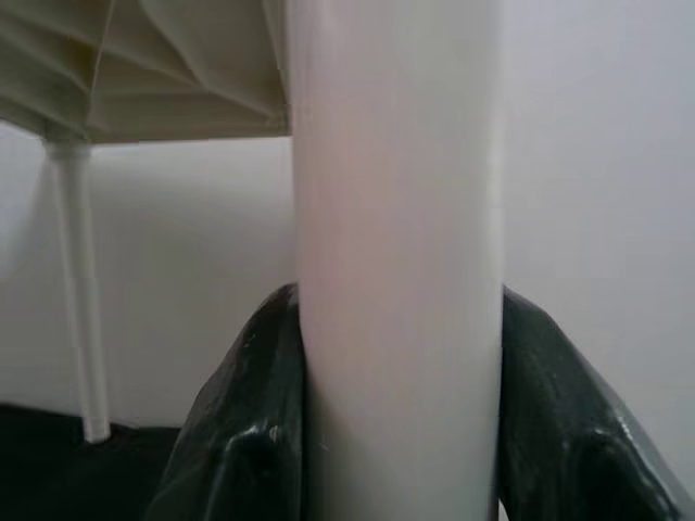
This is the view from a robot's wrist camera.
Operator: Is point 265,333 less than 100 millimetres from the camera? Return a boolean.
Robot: True
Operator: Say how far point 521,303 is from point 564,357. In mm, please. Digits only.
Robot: 14
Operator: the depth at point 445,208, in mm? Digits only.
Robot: 63
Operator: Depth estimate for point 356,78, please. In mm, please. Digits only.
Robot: 63
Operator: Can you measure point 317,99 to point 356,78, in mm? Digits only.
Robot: 7
